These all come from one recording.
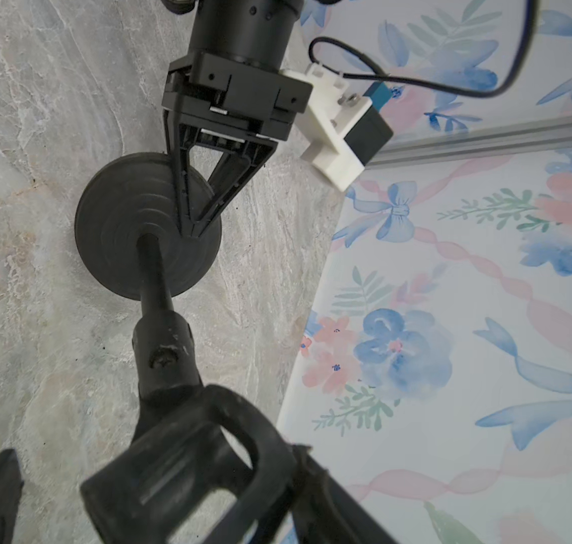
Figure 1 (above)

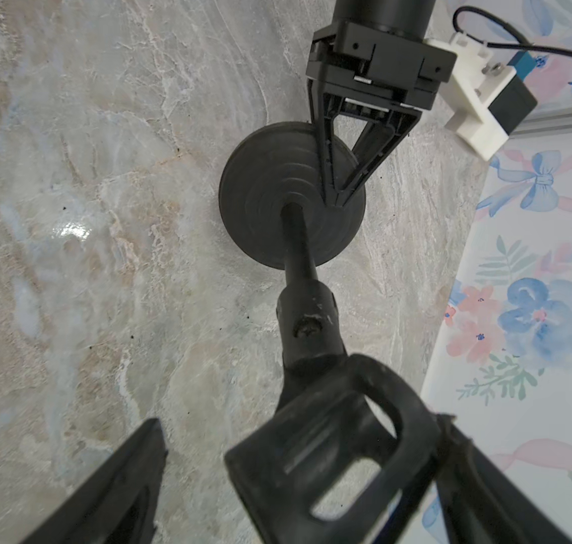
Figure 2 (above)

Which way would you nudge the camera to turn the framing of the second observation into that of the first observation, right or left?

right

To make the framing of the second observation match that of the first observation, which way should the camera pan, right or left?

right

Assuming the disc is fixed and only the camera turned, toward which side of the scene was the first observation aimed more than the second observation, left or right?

right

